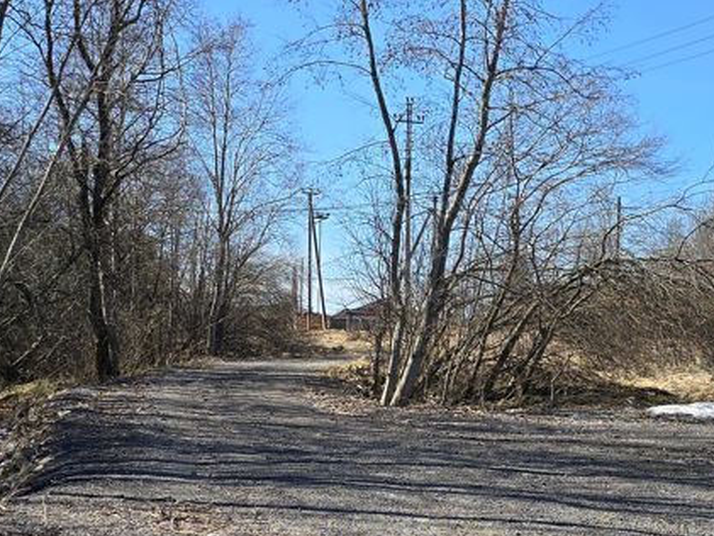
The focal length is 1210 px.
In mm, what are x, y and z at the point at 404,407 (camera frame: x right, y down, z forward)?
(759, 2175, 18671)

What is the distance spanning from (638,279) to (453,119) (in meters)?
3.81

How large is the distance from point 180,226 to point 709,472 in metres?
28.8

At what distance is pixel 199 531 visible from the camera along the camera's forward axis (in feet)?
23.8

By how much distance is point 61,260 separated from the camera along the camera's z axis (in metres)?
24.8

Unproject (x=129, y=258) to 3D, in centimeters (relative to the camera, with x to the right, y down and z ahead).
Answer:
(-555, -22, 3028)

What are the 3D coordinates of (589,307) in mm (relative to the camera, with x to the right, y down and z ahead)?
(3706, 636, 18915)

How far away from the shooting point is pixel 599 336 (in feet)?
62.5

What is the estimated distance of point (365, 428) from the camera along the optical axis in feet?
49.0

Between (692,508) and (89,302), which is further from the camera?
(89,302)

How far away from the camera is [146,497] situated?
338 inches

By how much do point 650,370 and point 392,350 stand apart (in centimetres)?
422

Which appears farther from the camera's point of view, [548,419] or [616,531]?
[548,419]

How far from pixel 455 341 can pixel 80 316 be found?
10594mm

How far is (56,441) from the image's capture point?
11.9m

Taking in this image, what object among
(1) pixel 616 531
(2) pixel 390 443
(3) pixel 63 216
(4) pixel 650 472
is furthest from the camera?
(3) pixel 63 216

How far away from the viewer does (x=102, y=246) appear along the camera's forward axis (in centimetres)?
2616

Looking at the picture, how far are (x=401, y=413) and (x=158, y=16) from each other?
767 centimetres

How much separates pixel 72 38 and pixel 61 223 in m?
7.05

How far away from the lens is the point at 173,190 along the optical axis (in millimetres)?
32644

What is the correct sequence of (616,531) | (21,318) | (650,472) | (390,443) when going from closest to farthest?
1. (616,531)
2. (650,472)
3. (390,443)
4. (21,318)

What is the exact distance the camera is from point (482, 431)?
14.8 m

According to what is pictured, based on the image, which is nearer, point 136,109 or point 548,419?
point 548,419
